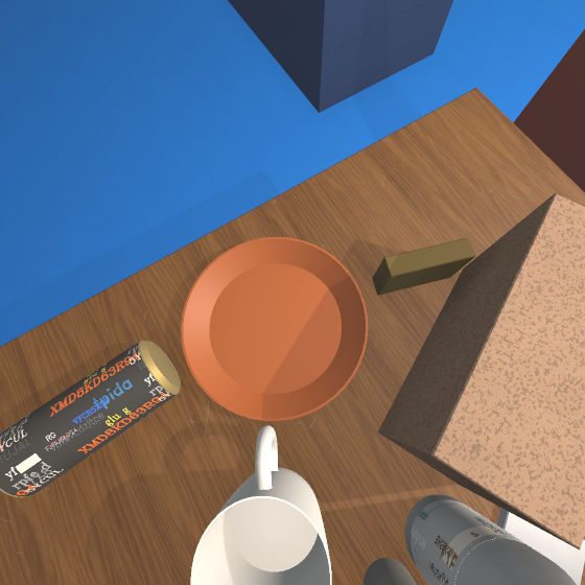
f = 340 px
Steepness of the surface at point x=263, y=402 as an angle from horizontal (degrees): 37 degrees
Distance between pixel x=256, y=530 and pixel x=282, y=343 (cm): 14.5 cm
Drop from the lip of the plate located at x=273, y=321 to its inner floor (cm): 1.5 cm
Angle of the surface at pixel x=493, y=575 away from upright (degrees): 28 degrees
